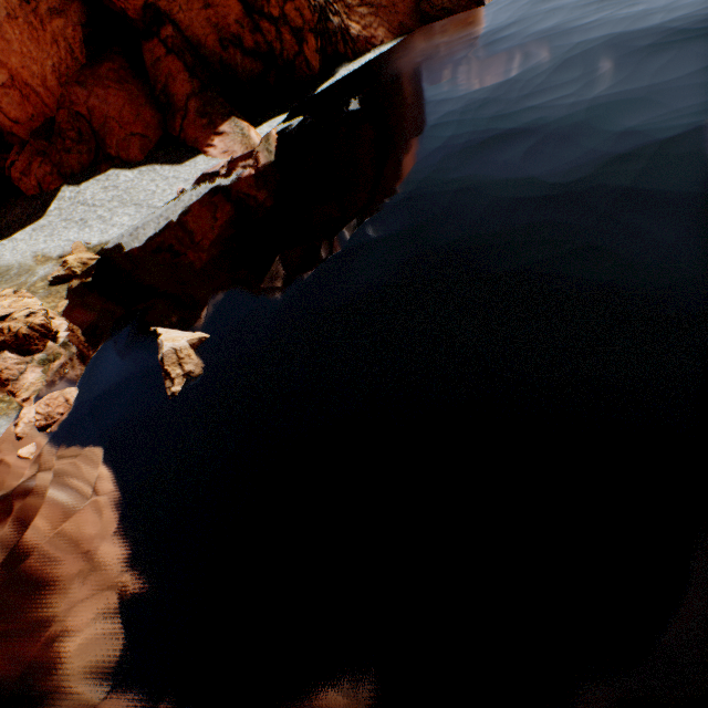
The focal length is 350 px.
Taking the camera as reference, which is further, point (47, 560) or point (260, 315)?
point (260, 315)

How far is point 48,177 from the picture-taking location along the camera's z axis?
2508cm

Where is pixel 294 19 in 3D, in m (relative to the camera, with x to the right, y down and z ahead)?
(-4.40, -24.90, 26.34)

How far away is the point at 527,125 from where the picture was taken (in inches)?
566

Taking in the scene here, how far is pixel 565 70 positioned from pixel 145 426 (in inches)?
903

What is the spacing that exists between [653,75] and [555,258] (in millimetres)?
11104

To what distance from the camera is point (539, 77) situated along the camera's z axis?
16.8 metres

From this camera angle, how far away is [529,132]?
14008 mm

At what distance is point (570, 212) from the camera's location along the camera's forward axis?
1044 cm

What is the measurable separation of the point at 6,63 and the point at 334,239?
98.1 feet

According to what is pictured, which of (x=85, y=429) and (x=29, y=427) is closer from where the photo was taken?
(x=85, y=429)

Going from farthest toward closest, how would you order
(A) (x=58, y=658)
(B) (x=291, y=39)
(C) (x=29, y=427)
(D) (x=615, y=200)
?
1. (B) (x=291, y=39)
2. (C) (x=29, y=427)
3. (D) (x=615, y=200)
4. (A) (x=58, y=658)

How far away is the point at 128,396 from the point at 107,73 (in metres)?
27.3

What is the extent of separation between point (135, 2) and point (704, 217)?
3414cm

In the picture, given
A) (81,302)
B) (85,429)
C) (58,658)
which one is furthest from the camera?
(81,302)

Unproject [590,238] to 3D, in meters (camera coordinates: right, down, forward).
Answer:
(6.39, -3.13, 9.58)

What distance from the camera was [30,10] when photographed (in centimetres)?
2297

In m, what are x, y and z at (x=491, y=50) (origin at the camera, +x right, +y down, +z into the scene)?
(8.26, -18.22, 21.23)

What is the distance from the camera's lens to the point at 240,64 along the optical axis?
1072 inches

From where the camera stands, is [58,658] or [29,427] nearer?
[58,658]

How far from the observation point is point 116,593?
7.61 meters

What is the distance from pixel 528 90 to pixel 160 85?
81.6 ft

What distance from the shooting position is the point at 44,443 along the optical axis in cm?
1156
